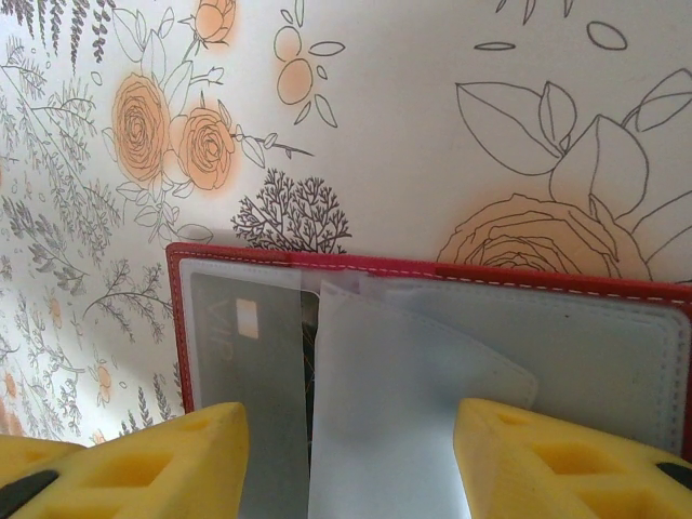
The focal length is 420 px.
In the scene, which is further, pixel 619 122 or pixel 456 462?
pixel 456 462

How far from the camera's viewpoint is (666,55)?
6.7 centimetres

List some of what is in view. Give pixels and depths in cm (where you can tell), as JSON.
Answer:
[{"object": "holder", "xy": [433, 274], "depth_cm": 9.5}, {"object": "loose clear leaf", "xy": [411, 411]}]

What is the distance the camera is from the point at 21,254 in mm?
257

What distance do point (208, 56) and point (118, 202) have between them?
0.08m

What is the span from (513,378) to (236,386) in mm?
84

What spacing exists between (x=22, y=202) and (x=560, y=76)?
0.28 m

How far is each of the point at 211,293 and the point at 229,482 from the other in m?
0.06

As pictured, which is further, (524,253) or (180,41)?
(180,41)

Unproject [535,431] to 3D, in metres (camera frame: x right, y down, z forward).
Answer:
(0.033, 0.030, 0.073)

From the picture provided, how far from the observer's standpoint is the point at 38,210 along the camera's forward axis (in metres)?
0.23

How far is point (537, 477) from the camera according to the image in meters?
0.06

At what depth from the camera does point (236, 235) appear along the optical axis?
13.5cm

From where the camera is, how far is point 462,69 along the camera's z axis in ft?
0.28

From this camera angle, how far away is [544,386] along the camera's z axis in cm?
8.3

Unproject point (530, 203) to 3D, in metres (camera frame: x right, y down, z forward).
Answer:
(0.035, -0.011, 0.082)

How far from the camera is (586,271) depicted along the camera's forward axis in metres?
0.08

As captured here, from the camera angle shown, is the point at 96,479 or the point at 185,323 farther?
the point at 185,323
